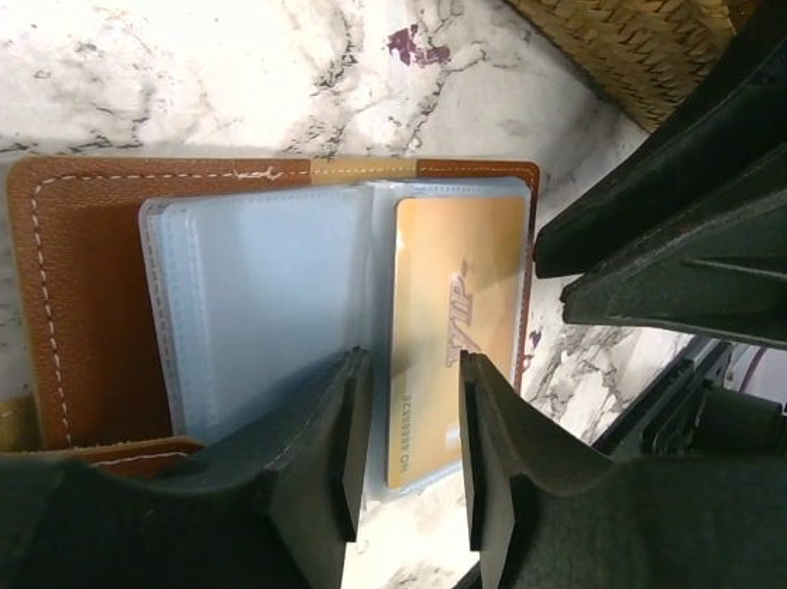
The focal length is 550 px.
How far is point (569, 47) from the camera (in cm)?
19.3
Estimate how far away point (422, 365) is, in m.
0.161
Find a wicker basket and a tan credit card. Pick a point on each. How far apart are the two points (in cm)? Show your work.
Wicker basket: pixel (646, 20), depth ≈ 16.7 cm
Tan credit card: pixel (460, 245), depth ≈ 16.3 cm
Difference across the image ≈ 9.0 cm
Depth difference = 16.7 − 16.3 = 0.4 cm
Total distance = √(difference across the image² + depth difference²) = √(9.0² + 0.4²) = 9.0 cm
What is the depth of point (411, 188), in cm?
14.5
